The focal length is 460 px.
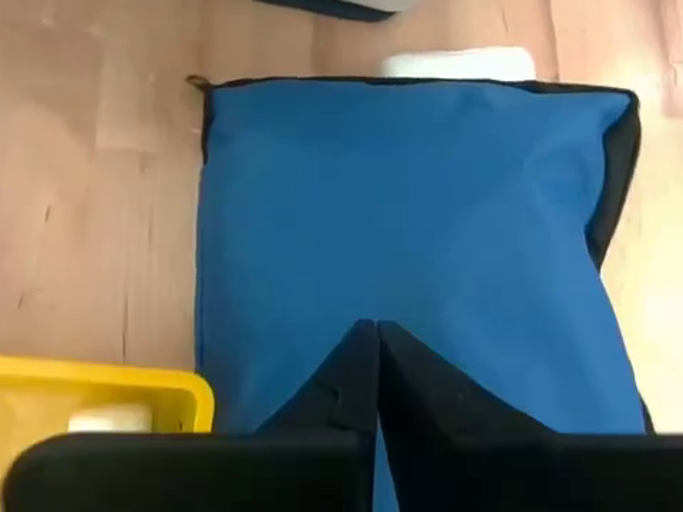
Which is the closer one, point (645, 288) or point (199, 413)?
point (199, 413)

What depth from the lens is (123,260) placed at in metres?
0.18

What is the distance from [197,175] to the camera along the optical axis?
7.78 inches

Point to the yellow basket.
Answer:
[44, 383]

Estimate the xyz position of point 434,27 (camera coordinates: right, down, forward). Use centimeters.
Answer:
(4.9, -12.0, 24.1)

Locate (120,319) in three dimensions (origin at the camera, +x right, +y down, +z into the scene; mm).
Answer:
(-87, 25, 180)

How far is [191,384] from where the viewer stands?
0.13 meters

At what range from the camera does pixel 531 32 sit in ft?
0.84

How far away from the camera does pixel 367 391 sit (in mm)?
69

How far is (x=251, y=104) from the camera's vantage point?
17.5 cm

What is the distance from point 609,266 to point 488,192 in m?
0.12

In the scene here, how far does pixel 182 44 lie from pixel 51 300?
0.408ft

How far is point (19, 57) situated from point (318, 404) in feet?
0.69

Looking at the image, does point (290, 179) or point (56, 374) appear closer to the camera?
point (56, 374)

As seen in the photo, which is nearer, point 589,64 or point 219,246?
point 219,246

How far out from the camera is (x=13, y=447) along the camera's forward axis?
0.522 ft

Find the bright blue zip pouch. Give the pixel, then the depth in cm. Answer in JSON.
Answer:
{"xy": [407, 226], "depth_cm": 16.3}

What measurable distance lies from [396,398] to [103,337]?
13.9cm

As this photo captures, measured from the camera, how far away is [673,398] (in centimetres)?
23.3
